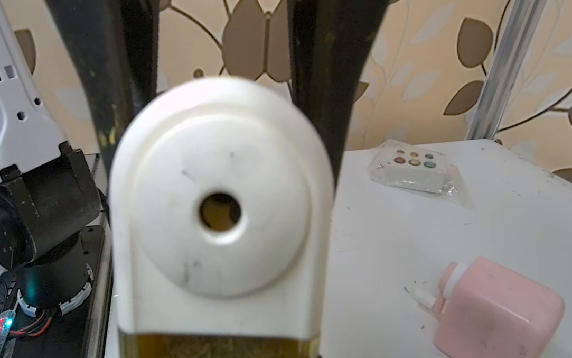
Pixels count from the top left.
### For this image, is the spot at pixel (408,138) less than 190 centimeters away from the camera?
Yes.

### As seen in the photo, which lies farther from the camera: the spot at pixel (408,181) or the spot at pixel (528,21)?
The spot at pixel (528,21).

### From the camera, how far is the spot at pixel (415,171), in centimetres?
58.5 centimeters.

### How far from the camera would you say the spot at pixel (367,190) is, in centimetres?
58.3 centimeters.

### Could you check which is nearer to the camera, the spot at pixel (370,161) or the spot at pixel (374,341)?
The spot at pixel (374,341).

